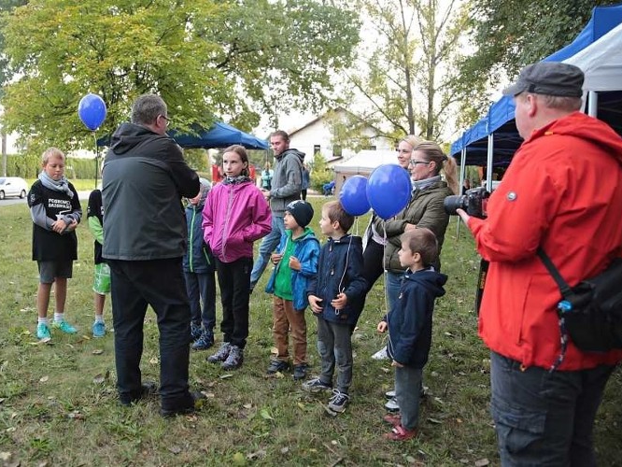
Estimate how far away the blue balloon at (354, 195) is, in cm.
371.9
